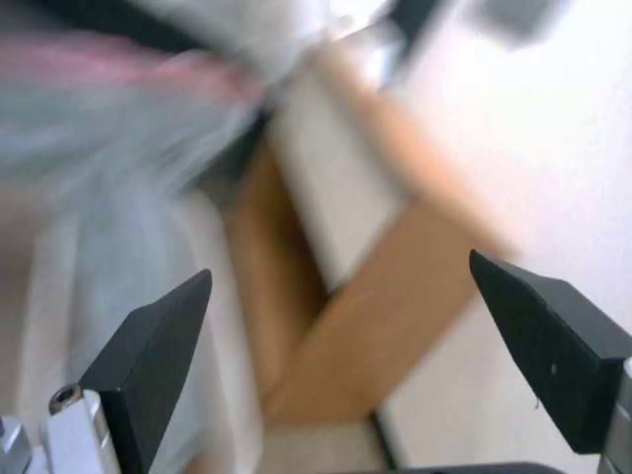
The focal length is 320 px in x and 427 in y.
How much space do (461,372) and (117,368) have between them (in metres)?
0.652

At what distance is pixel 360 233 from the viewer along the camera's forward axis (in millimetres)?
453

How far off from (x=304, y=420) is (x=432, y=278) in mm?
326

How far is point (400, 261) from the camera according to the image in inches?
19.30

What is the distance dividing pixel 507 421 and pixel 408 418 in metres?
0.194

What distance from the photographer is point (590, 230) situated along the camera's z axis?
20.00 inches

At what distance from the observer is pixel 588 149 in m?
0.526

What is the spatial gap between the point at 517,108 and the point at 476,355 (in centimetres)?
36.7

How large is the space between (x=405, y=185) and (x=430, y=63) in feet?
1.539

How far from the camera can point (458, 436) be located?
59.9 cm

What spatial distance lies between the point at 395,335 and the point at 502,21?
0.539 m

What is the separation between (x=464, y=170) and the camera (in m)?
0.673

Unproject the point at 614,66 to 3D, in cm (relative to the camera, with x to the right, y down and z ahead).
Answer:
(49.0, -21.3, 52.0)

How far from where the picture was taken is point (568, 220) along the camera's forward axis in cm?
53.0

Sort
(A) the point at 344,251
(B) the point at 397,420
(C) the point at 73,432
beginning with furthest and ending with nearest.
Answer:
(B) the point at 397,420 > (A) the point at 344,251 > (C) the point at 73,432

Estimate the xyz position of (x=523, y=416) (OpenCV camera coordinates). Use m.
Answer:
(0.348, 0.224, 0.531)

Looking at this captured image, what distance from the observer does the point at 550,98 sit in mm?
579

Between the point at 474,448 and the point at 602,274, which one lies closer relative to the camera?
the point at 602,274

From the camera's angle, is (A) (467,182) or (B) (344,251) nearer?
(B) (344,251)

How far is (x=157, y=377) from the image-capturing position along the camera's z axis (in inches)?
3.45

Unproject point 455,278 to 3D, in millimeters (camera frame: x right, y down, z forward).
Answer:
(257, 55, 587)

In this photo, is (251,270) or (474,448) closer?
(474,448)

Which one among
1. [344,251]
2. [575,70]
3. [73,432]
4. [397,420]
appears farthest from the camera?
[397,420]
